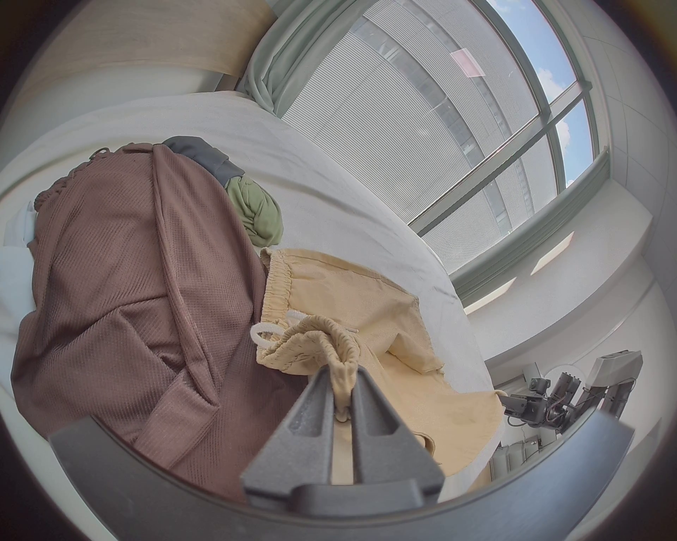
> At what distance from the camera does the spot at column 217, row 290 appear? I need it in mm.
About 159 mm from the camera.
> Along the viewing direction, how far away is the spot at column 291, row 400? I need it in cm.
Somewhere near 16.6 cm.
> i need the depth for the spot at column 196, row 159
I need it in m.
Close to 0.194 m.
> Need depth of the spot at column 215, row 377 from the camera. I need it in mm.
The camera is 127 mm from the spot at column 215, row 377.
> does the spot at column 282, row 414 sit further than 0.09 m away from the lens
Yes.
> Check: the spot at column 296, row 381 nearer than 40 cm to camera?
Yes.
